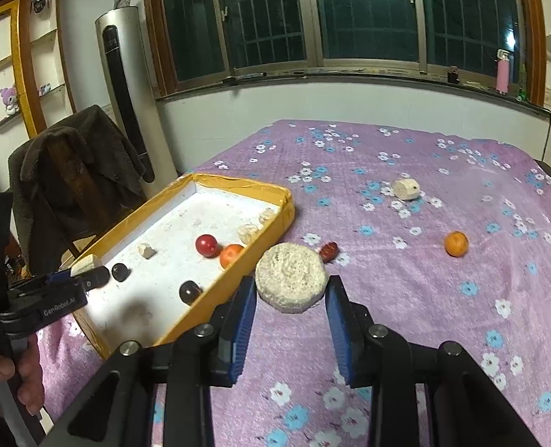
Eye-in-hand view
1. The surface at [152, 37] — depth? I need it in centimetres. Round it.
141
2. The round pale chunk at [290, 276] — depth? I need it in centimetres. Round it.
12
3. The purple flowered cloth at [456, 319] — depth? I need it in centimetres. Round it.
19
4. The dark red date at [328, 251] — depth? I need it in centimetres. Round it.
28
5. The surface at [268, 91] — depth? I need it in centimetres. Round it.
135
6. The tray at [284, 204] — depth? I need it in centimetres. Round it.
32
